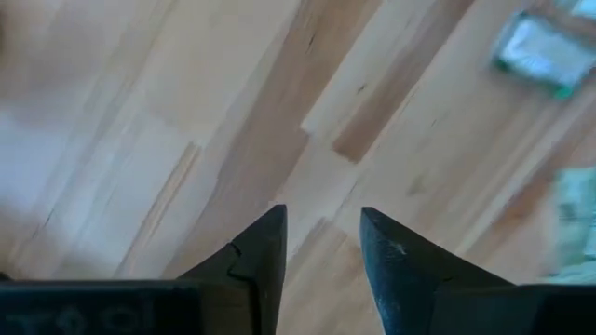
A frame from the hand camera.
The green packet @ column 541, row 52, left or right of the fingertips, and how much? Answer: right 0.128 meters
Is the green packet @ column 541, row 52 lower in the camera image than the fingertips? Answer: no
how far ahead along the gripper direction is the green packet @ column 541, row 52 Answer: roughly 0.088 meters
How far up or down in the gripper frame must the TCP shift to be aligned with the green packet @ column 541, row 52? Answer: up 0.060 meters
